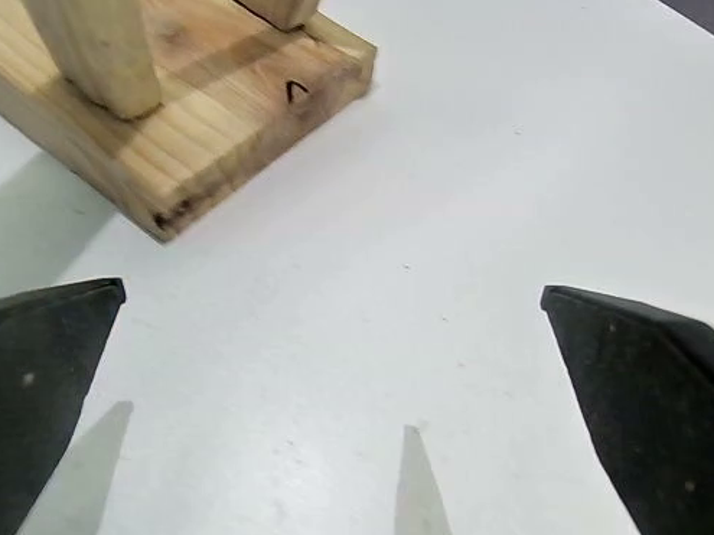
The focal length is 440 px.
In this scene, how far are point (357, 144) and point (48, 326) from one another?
16.5 cm

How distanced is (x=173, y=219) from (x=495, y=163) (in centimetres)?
15.9

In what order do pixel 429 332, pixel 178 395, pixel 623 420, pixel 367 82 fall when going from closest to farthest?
1. pixel 623 420
2. pixel 178 395
3. pixel 429 332
4. pixel 367 82

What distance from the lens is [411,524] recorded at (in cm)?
12.4

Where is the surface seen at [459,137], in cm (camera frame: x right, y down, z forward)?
(5.4, -6.8, 23.2)

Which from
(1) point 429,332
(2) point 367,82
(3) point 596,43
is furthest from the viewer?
(3) point 596,43

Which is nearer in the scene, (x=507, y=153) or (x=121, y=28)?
(x=121, y=28)

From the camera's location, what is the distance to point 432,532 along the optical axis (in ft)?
0.406

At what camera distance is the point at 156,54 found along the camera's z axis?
0.592ft

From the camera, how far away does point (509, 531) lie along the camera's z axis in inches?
5.08

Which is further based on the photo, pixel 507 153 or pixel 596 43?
pixel 596 43

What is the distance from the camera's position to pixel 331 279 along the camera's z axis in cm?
16.4

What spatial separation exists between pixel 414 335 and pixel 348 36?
0.508 ft

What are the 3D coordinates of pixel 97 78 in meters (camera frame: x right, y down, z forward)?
(-0.087, -0.063, 0.142)

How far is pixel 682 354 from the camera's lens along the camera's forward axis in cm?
6.3

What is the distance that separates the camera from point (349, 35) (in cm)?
22.0

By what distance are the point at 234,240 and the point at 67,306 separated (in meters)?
0.089

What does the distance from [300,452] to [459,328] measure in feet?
0.241

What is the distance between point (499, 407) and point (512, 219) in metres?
0.092

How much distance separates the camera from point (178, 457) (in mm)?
118

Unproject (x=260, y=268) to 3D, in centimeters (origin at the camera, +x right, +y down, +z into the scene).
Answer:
(-3.6, 0.1, 15.9)

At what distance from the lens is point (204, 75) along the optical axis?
180 millimetres

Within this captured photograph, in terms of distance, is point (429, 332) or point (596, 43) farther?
point (596, 43)
